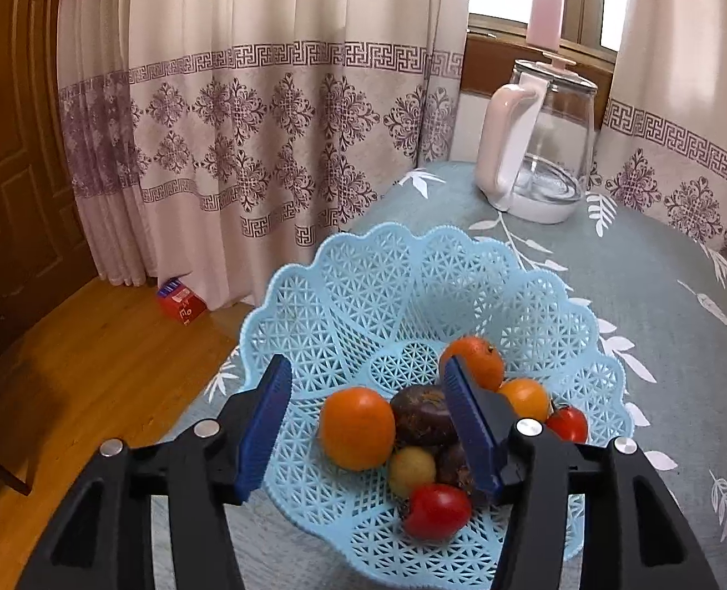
Which of these two is further from the camera: point [632, 193], point [535, 436]? Answer: Point [632, 193]
Which of these two is further from the camera: point [587, 204], point [300, 259]? Answer: Point [300, 259]
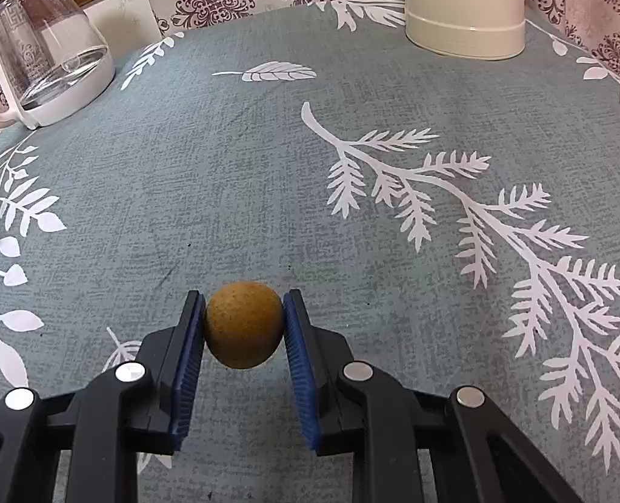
Which of these two is further from the camera: point [59, 426], point [120, 272]? Answer: Point [120, 272]
Which of these two is further from the camera: point [302, 350], point [558, 263]? Answer: Point [558, 263]
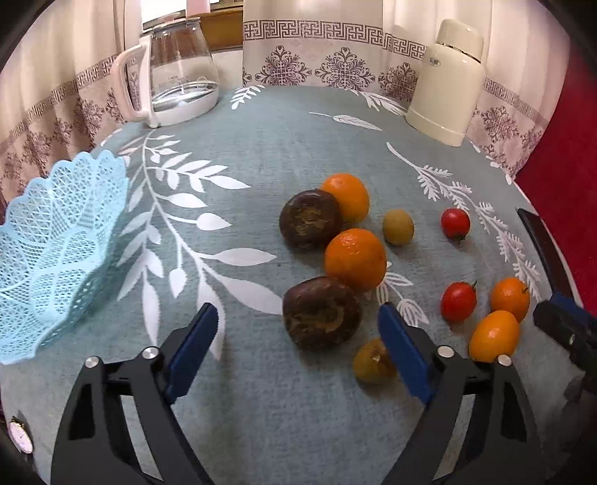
Which of these two is further from the camera: point [440, 132], point [245, 165]? Answer: Point [440, 132]
Which of these two is further from the camera: point [314, 104], point [432, 197]? Answer: Point [314, 104]
